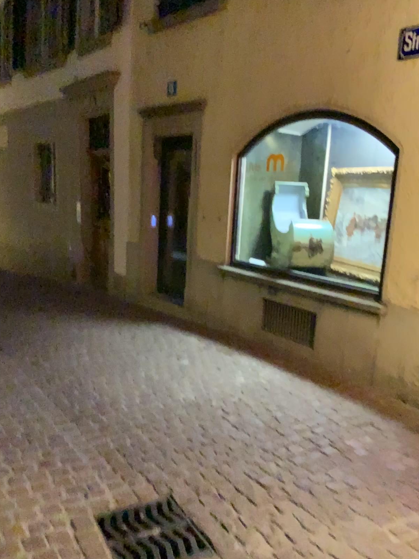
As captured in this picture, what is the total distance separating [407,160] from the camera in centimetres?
387

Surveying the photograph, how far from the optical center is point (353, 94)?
167 inches

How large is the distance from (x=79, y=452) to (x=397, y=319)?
2374 millimetres

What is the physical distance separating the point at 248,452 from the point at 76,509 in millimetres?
1053

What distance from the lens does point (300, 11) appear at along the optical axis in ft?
15.2

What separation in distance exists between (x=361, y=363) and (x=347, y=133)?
81.1 inches

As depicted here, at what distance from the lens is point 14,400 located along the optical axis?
3.95 metres

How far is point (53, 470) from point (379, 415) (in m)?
2.18

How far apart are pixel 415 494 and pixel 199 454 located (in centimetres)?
116

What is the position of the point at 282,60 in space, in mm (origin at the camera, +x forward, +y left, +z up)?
(4797, -629, 1877)

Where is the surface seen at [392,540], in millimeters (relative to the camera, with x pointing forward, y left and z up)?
(2348, -776, -1111)

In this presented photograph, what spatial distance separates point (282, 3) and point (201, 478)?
3.94 meters

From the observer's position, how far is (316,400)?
406 centimetres

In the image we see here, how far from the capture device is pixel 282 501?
267 centimetres

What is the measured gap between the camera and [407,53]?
3.83 meters

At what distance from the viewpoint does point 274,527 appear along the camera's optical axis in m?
2.45

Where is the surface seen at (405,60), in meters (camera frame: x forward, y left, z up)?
(3.86, -1.35, 1.51)

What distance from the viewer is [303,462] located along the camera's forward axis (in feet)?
10.1
